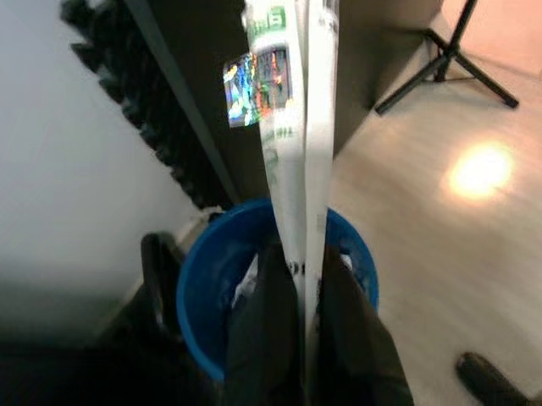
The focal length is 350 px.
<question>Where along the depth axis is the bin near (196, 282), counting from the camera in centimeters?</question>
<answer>Roughly 55.6 centimeters</answer>
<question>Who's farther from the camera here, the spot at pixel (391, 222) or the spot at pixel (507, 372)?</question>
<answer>The spot at pixel (391, 222)</answer>
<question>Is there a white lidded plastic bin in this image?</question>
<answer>Nope</answer>
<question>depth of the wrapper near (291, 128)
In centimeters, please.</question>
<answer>Roughly 7.5 centimeters</answer>
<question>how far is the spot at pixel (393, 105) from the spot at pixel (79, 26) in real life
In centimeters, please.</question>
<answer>Roughly 81.1 centimeters</answer>
